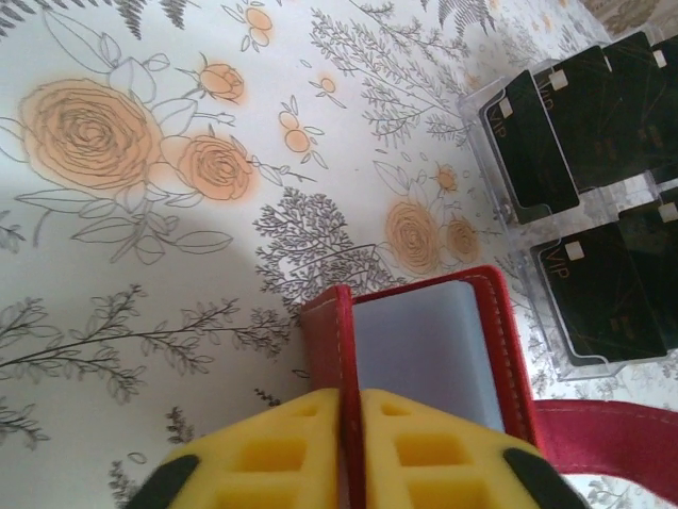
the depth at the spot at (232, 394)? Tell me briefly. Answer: 14.0 centimetres from the camera.
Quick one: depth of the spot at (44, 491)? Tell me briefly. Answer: 10.6 centimetres.
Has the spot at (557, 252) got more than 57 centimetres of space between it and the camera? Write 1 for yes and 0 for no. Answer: 0
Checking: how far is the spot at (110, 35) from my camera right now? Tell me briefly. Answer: Depth: 14.7 centimetres.
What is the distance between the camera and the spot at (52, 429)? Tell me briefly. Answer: Its depth is about 11.0 centimetres.
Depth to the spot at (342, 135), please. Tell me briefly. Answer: It's about 20.5 centimetres away.
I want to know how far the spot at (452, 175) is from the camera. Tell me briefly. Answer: Its depth is about 25.4 centimetres.
